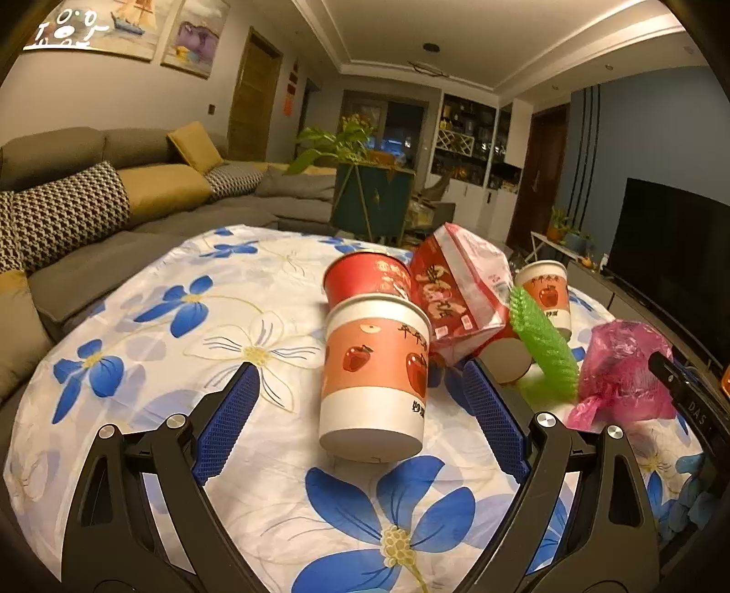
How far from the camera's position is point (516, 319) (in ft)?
0.564

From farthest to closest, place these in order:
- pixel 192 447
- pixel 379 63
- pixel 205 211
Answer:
1. pixel 379 63
2. pixel 205 211
3. pixel 192 447

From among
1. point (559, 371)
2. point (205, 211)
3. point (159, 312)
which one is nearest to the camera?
point (559, 371)

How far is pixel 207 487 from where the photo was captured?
0.092m

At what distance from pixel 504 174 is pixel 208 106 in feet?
13.735

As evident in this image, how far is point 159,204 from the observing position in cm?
100.3

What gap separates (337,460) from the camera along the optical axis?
131mm

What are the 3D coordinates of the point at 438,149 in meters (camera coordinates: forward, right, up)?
(4.170, 1.287, 2.419)

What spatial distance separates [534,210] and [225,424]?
408.8 cm

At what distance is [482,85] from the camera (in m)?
3.306

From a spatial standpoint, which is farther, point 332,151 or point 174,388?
point 332,151

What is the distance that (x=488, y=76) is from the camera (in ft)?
9.527

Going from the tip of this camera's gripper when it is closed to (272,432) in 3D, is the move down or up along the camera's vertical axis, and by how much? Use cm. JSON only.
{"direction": "down", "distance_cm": 4.3}

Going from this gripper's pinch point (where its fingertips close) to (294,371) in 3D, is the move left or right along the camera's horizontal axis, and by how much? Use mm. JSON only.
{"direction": "left", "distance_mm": 45}

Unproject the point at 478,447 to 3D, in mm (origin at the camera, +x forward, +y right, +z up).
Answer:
(150, 76, -102)

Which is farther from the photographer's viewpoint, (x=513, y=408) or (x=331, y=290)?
(x=331, y=290)

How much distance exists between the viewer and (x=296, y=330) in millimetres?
213

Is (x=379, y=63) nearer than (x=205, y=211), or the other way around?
(x=205, y=211)

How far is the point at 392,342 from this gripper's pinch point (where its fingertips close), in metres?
0.020

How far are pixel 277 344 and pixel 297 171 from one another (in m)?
0.457

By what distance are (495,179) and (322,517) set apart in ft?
16.080

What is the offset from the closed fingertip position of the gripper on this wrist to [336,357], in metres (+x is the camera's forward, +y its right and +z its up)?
(0.010, -0.014, 0.001)

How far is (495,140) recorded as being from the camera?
12.478 feet

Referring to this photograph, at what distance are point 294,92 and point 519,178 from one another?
3.608 meters

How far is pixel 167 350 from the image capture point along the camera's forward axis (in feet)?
0.522

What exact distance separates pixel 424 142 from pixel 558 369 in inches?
191.59

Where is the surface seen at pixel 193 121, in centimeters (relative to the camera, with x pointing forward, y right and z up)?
(153.2, -130.0, 130.9)
